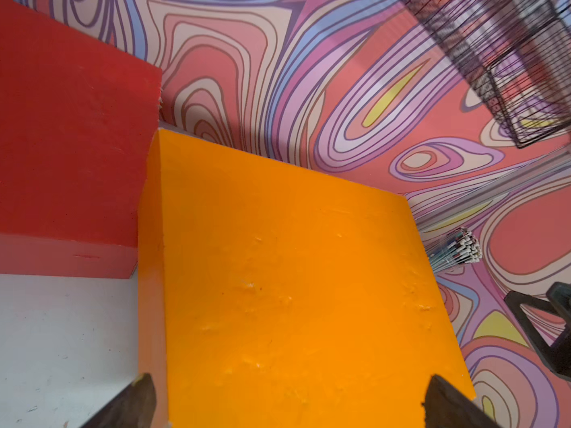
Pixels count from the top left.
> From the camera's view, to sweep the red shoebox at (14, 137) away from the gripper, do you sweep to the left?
Yes
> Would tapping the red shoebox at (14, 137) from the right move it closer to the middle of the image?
No
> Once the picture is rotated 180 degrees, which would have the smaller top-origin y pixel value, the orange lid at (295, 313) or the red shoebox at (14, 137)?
The orange lid
